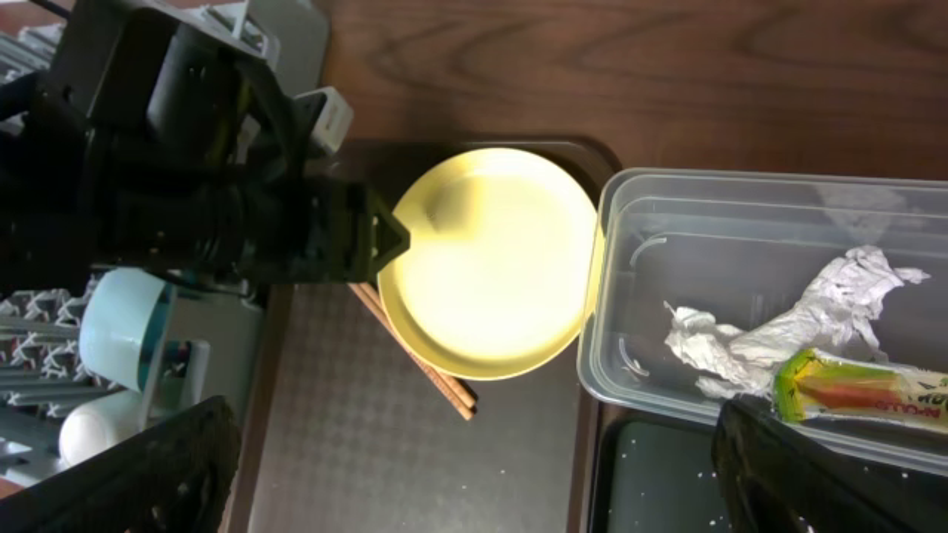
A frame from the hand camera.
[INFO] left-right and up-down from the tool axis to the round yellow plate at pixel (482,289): right by 0.8cm and down by 11.1cm
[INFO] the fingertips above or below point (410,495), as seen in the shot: above
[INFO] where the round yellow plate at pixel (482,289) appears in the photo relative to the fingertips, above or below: above
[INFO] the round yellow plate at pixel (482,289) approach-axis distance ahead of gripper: 27.9cm
